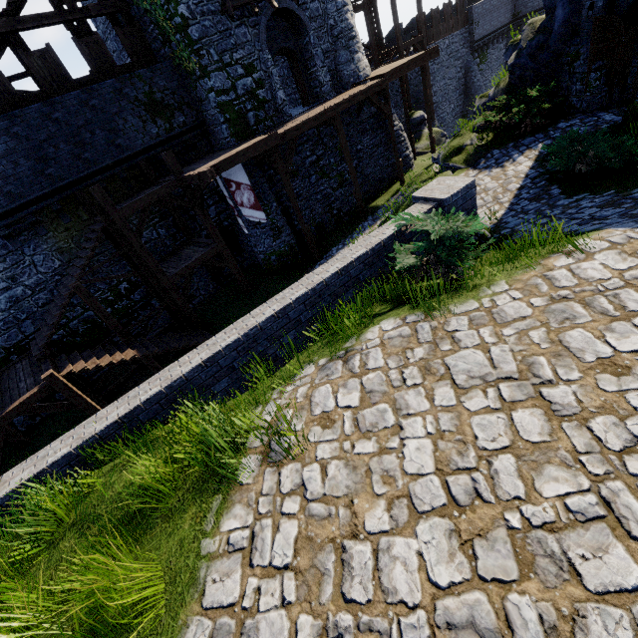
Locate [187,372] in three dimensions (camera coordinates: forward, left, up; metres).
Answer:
(5.34, 2.19, -0.89)

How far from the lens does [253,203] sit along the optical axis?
14.0m

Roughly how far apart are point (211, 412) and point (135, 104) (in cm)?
1619

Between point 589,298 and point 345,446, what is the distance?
3.16m

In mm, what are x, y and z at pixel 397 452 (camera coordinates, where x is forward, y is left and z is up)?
(3012, -739, -1256)

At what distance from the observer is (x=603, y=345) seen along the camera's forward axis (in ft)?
10.2

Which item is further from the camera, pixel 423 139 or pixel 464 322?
pixel 423 139

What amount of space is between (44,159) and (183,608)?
16.1 metres

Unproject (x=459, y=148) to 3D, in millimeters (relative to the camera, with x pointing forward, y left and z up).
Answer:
(13508, -5931, 7239)

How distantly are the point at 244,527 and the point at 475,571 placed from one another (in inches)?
76.2

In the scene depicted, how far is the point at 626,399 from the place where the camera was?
268 centimetres

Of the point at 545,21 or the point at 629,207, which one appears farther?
the point at 545,21

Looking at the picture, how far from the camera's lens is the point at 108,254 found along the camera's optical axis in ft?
48.9

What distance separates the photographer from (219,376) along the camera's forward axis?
18.6 ft

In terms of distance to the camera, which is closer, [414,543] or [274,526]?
[414,543]

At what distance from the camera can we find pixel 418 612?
2135 mm

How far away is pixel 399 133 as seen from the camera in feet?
66.9

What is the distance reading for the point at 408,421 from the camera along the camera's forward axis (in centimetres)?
322

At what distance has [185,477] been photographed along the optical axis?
3.64 metres

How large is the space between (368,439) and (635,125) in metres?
12.2

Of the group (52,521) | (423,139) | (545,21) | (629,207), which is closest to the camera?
(52,521)

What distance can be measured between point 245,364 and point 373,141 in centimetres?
1890

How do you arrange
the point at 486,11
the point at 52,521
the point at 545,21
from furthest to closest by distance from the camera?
1. the point at 486,11
2. the point at 545,21
3. the point at 52,521
